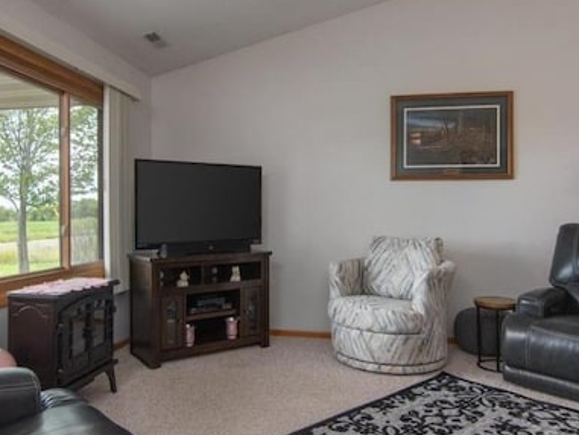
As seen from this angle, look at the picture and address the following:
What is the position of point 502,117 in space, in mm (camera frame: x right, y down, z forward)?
(1756, -833, 4488)

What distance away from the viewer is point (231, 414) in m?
2.94

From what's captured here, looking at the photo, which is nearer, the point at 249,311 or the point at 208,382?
the point at 208,382

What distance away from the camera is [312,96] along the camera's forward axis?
4732 millimetres

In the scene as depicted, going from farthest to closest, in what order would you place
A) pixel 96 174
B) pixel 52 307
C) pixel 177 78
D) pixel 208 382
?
1. pixel 177 78
2. pixel 96 174
3. pixel 208 382
4. pixel 52 307

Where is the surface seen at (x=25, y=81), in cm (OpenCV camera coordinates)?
(-174, -89, 331)

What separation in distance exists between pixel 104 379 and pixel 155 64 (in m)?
2.68

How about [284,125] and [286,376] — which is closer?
[286,376]

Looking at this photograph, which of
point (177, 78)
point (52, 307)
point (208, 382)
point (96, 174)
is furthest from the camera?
point (177, 78)

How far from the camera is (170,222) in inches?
155

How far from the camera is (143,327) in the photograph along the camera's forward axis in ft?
12.7

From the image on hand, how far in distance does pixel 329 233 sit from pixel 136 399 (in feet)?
7.37

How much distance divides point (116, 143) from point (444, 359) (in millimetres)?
2922

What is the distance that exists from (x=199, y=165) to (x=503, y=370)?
2570mm

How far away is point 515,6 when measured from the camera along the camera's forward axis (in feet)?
14.6

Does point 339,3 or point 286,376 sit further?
point 339,3

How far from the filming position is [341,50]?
15.4 feet

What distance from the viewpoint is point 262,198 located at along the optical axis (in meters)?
4.73

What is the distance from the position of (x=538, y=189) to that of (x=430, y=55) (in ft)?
4.69

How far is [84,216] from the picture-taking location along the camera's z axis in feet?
13.1

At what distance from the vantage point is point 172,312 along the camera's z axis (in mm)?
3889

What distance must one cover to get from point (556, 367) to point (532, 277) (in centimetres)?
137

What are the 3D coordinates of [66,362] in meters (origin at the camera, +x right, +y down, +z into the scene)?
(-1.23, 0.80, 2.85)
